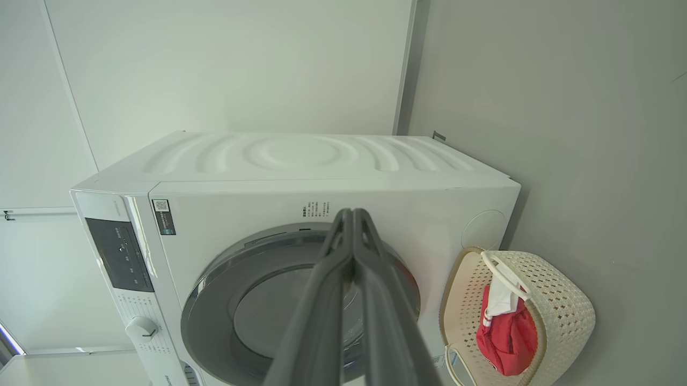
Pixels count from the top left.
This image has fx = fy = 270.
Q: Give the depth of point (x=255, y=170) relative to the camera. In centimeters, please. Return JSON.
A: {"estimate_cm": 53}
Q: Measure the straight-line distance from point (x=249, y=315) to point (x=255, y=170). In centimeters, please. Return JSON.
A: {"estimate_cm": 30}
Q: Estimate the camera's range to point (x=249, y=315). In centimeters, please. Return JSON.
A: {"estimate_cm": 55}
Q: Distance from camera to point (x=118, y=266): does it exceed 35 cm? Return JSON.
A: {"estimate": true}
